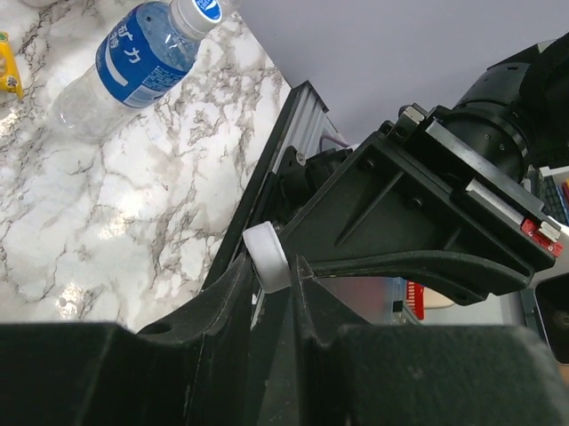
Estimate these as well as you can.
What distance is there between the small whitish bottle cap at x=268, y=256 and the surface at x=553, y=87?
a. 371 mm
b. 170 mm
b. 170 mm
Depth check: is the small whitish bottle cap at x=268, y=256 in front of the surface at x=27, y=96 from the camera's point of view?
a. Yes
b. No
a. Yes
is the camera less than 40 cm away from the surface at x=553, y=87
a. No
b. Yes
b. Yes
